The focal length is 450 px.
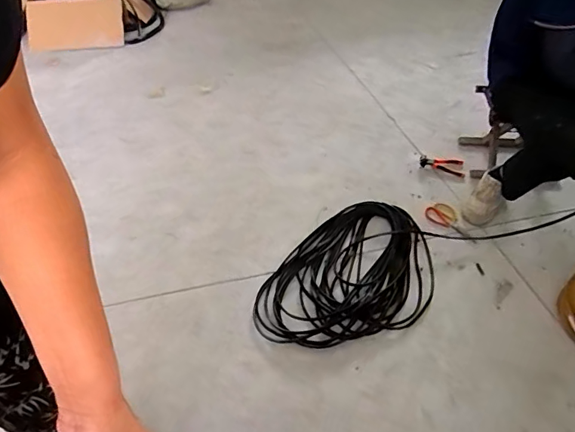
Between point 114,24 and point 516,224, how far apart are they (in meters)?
2.250

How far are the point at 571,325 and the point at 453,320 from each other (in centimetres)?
28.9

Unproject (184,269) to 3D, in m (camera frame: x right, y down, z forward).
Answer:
(-0.343, 0.173, 1.451)

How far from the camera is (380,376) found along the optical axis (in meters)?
1.213

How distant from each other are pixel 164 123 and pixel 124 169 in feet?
1.283

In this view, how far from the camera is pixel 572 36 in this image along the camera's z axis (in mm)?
1259

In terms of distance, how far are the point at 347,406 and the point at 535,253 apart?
0.776 m

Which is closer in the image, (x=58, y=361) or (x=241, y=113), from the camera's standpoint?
(x=58, y=361)

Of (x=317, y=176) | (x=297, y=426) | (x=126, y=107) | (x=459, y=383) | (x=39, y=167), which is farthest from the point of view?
(x=126, y=107)

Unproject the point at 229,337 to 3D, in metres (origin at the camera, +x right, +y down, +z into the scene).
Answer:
(-0.171, 0.348, 1.290)

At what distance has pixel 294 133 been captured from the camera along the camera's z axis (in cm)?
199.7

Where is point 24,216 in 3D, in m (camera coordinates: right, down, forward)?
(-0.204, 0.000, 0.332)

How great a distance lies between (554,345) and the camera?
4.268ft

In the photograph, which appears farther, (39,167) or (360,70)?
(360,70)

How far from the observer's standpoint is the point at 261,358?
4.079 ft

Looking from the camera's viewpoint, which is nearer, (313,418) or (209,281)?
(313,418)

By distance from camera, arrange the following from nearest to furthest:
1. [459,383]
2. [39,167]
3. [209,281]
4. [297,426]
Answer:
[39,167] < [297,426] < [459,383] < [209,281]

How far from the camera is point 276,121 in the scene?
205.9cm

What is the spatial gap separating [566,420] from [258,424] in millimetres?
765

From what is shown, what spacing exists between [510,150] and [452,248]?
0.610 meters

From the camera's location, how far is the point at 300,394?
46.80 inches

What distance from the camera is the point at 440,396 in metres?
1.164

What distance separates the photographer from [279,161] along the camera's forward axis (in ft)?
6.085
